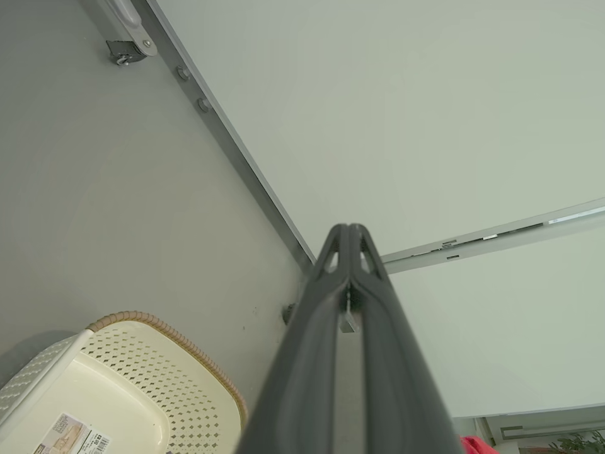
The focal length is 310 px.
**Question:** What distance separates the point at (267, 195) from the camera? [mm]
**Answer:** 963 mm

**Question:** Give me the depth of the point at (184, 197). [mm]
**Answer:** 708 mm

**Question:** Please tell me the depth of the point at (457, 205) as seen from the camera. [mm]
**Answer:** 762 mm

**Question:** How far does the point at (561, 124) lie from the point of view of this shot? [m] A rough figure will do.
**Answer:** 0.59 m

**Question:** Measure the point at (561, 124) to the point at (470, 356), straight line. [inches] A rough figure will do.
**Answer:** 34 in

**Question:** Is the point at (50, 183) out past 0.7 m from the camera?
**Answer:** Nope

